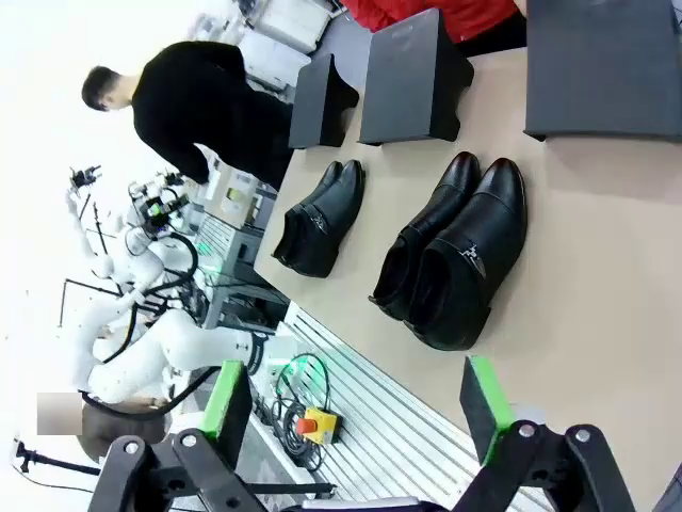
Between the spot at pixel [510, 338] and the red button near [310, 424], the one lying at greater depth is the red button near [310, 424].
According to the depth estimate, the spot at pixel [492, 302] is four hundred eighty-seven millimetres from the camera.
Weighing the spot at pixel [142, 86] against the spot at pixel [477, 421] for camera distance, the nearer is the spot at pixel [477, 421].
